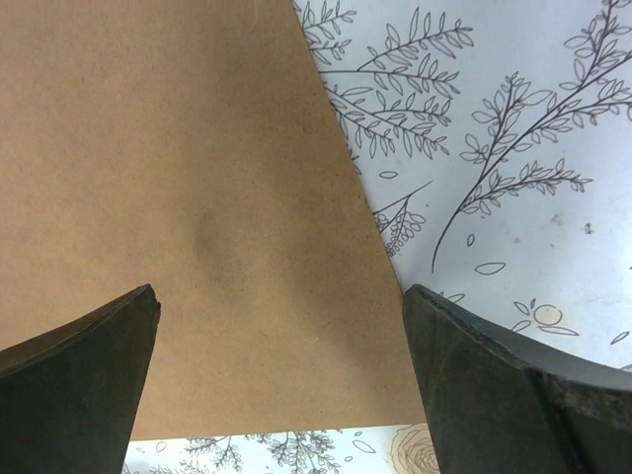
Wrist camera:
- What lateral offset separates the brown board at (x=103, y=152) from the gripper's fingertips? No need to be exact.
- For the brown board: 75 millimetres to the left.
- Depth of the brown board from the viewer? No need to be exact.
- Its depth is about 182 millimetres.
